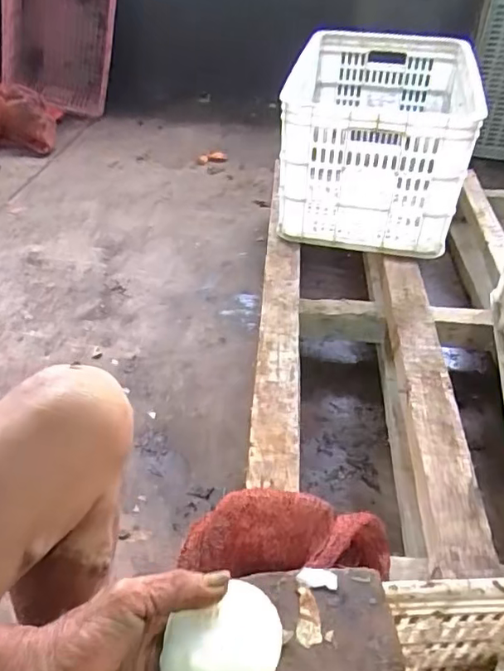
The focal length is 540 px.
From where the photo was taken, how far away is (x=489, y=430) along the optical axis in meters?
0.950

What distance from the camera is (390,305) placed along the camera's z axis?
0.999 metres

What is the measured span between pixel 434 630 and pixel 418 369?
1.354 ft

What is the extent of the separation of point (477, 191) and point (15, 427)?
1311 millimetres

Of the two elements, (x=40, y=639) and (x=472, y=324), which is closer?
(x=40, y=639)

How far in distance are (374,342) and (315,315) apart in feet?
0.439

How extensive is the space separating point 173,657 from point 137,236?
1.183 meters

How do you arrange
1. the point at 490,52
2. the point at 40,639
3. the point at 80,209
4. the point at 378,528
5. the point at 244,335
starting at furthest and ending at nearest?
1. the point at 490,52
2. the point at 80,209
3. the point at 244,335
4. the point at 378,528
5. the point at 40,639

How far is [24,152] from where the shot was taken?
1.713 m

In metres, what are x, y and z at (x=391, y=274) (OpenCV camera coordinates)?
(0.265, -0.116, 1.017)

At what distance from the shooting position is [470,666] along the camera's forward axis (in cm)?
59.0

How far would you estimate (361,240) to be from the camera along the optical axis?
113.3 centimetres

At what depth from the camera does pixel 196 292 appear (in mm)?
1241

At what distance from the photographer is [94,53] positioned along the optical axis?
191.3 centimetres

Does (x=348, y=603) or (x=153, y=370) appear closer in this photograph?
(x=348, y=603)

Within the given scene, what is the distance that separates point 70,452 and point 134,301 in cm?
82.1

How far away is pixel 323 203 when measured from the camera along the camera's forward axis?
1.081 metres

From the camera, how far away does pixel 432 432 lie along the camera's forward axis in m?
0.752

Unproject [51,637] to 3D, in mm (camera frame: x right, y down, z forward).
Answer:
(-120, 181, 321)

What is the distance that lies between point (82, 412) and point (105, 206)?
4.104 ft

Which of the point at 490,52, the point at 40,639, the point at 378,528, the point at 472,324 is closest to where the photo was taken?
the point at 40,639

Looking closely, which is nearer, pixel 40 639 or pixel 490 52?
pixel 40 639

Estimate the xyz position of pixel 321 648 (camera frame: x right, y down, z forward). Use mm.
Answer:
(55, 250, 428)
